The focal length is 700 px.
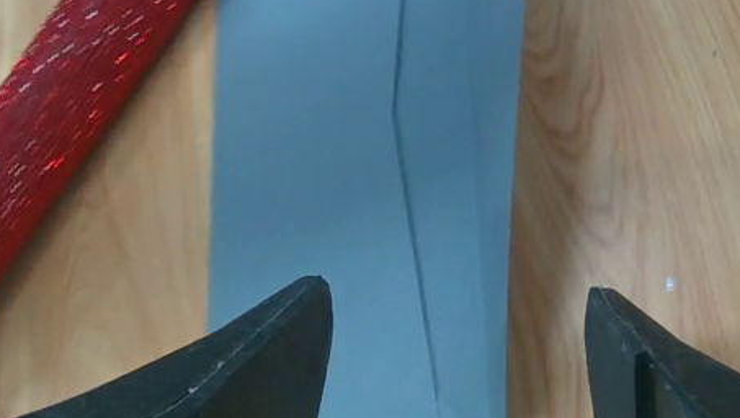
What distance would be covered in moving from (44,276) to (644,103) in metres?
0.259

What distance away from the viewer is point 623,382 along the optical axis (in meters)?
0.100

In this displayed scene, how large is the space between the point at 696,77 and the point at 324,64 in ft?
0.443

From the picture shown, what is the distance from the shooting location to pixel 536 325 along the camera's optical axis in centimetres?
20.5

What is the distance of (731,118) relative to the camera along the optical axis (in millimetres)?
186

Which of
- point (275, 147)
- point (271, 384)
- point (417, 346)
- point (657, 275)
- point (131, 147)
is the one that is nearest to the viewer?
point (271, 384)

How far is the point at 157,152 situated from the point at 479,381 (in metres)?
0.170

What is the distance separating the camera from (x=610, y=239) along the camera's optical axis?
198 mm

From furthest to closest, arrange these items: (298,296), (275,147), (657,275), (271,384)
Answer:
(275,147)
(657,275)
(298,296)
(271,384)

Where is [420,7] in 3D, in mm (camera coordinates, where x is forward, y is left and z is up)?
(250, -19, 72)

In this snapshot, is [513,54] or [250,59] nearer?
[513,54]

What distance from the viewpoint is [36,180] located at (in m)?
0.304

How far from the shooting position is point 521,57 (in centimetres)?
22.5

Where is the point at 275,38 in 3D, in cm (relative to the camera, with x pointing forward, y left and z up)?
(28.3, 3.5, 6.7)

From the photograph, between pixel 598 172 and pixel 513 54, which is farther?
pixel 513 54

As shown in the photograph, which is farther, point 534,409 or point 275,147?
point 275,147

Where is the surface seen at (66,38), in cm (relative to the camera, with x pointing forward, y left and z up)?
(29.0, 11.4, 6.5)

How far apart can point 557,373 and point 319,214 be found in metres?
0.102

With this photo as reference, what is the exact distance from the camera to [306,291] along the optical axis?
144 mm

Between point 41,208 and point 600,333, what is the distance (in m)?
0.260

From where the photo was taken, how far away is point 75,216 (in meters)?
0.323

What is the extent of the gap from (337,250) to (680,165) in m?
0.118

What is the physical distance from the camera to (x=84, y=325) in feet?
1.005
